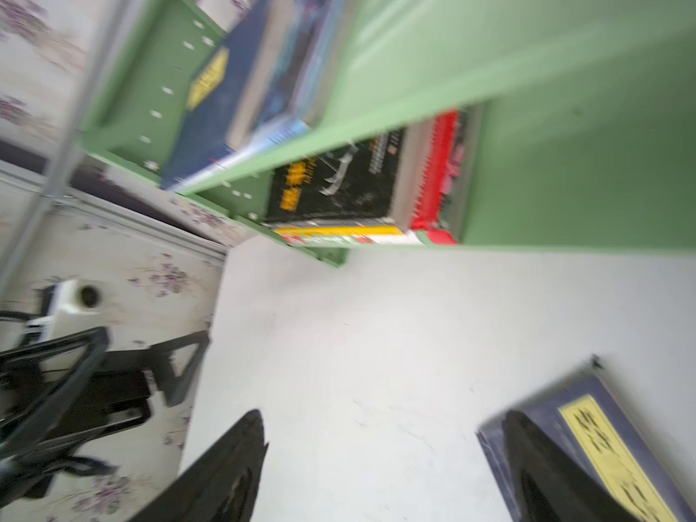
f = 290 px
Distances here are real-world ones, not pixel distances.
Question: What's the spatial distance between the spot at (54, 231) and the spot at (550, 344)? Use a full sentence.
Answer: From the spot at (54, 231) to the spot at (550, 344) it is 0.966 meters.

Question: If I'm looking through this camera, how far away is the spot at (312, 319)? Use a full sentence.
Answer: The estimated depth of the spot at (312, 319) from the camera is 0.548 meters.

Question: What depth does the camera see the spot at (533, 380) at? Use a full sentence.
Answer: Looking through the camera, the spot at (533, 380) is about 0.276 meters away.

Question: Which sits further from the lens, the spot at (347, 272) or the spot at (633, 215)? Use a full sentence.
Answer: When the spot at (633, 215) and the spot at (347, 272) are compared by camera distance, the farther is the spot at (347, 272).

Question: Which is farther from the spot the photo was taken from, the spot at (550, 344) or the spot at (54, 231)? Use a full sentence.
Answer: Comparing how far the spot at (550, 344) and the spot at (54, 231) are from the camera, the farther is the spot at (54, 231).

